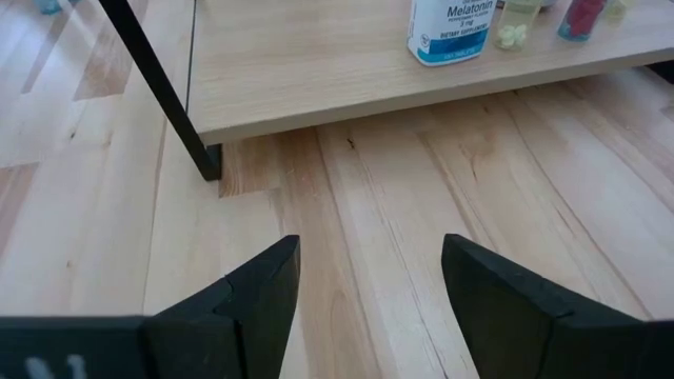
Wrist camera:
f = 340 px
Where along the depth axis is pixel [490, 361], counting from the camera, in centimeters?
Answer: 7.9 cm
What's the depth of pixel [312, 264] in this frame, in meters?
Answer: 0.208 m
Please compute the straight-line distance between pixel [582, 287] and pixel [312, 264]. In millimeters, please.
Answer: 155 mm
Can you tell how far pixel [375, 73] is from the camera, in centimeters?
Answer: 24.7 cm
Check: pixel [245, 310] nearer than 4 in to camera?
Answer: yes
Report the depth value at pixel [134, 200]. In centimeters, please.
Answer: 24.2 cm
